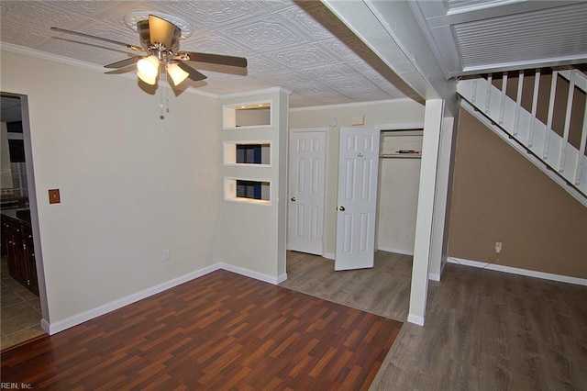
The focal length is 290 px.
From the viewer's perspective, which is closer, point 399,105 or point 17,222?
point 17,222

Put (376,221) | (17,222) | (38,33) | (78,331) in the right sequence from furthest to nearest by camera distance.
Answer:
(376,221), (17,222), (78,331), (38,33)

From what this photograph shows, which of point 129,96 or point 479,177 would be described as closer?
point 129,96

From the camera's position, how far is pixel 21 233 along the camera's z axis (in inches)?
131

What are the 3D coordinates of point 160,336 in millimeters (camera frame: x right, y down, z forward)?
(-1241, 1319, 2721)

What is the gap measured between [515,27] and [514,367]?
2568 millimetres

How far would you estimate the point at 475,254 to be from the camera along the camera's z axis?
4.59m

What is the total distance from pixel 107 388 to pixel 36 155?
1.99 metres

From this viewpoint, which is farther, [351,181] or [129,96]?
[351,181]

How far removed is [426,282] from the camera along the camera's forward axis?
2.90 metres

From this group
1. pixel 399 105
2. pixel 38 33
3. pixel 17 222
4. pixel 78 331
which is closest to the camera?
pixel 38 33

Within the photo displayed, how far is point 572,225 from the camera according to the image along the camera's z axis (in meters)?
4.00

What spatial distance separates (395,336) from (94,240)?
313 cm

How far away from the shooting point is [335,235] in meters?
4.88

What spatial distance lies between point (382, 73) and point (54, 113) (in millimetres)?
3098

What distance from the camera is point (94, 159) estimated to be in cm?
290

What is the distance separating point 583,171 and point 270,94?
150 inches

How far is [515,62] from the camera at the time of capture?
254cm

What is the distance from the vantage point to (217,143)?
4.20 metres

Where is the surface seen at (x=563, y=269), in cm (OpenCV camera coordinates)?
(380, 104, 408)

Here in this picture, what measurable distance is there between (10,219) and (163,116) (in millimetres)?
2229

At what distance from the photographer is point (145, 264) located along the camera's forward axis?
135 inches

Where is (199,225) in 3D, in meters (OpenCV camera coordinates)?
(-1.30, 0.41, 4.03)
